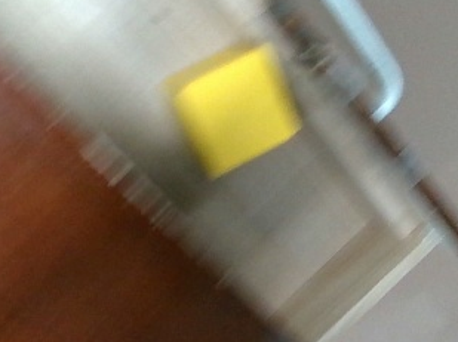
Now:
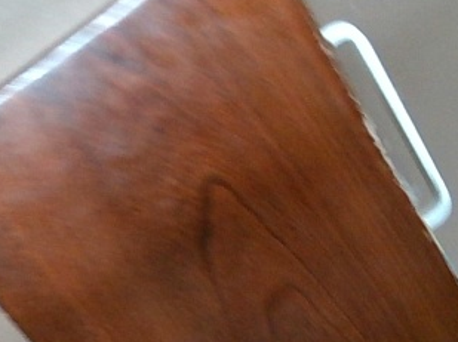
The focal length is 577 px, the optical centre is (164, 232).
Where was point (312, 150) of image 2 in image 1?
[29, 191]
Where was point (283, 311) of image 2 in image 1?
out of view
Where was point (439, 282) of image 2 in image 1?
[260, 329]
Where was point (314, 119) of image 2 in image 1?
[20, 147]
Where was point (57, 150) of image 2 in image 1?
out of view
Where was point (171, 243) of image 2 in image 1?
out of view
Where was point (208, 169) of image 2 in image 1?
out of view
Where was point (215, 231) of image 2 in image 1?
out of view
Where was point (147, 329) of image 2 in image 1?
out of view
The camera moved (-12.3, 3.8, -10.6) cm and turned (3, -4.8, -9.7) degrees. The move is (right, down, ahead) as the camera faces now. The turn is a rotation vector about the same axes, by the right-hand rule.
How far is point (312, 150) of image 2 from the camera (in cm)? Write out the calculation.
Match in image 1: (29, 191)
Lens distortion: small
With the camera's turn undone = (29, 191) rotated by (-3, 4.8, 9.7) degrees = (85, 204)
Shift in x = 85 − 312 = -227 px
Pixels from centre = 85 − 164 = -79 px
Depth = (focal length × move right − pixels from centre × move ahead) / shift = (577 × (-12.3) − (-79) × (-10.6)) / (-227) = (-7097.1 − 837.4) / (-227) = -7934.5 / (-227) = 35.0 cm
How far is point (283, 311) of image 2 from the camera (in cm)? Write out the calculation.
Match in image 1: out of view, so can't triangulate
Depth by eye ≈ 38.1 cm
